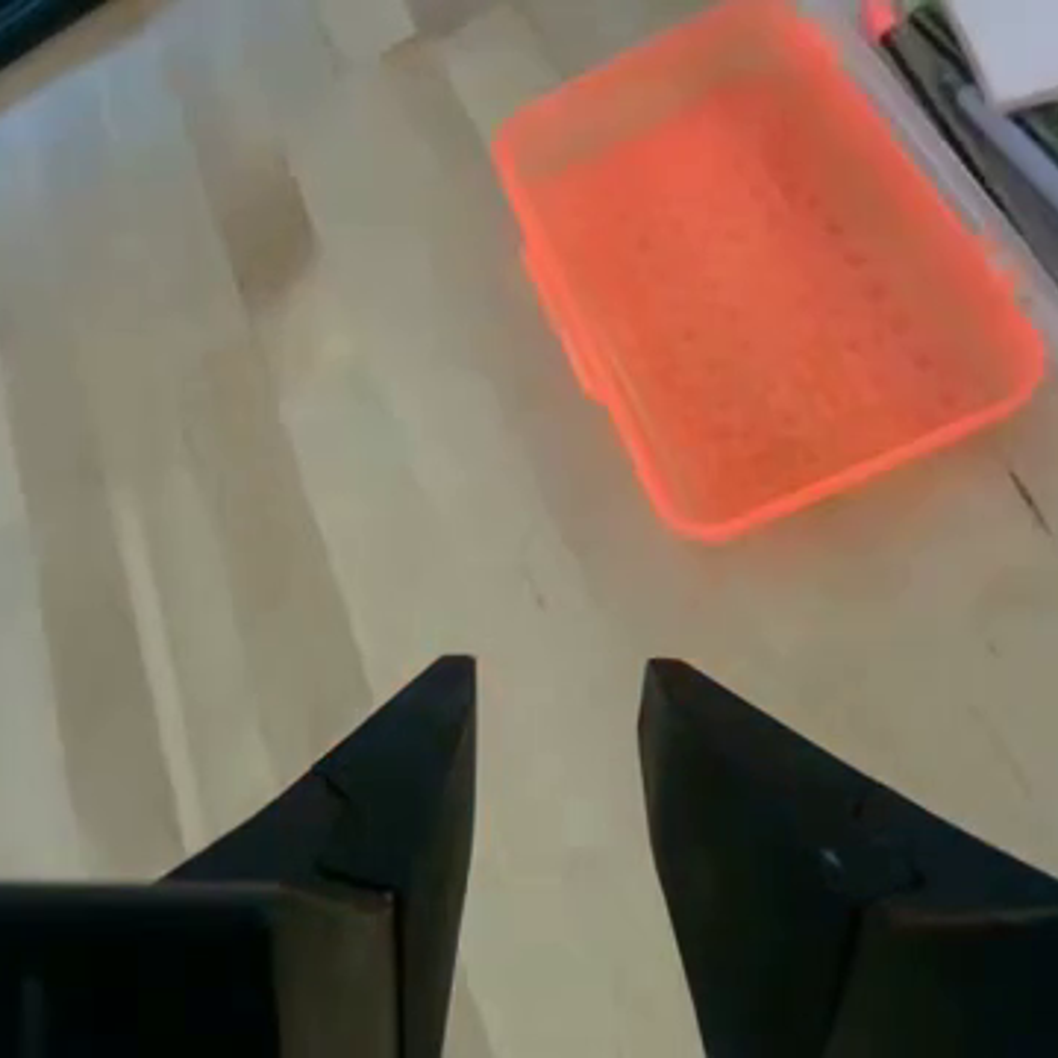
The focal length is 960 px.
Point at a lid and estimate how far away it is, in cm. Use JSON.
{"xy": [762, 280], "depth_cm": 37.4}
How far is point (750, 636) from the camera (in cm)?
33.2
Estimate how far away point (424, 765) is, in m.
0.076
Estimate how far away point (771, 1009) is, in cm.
7.0
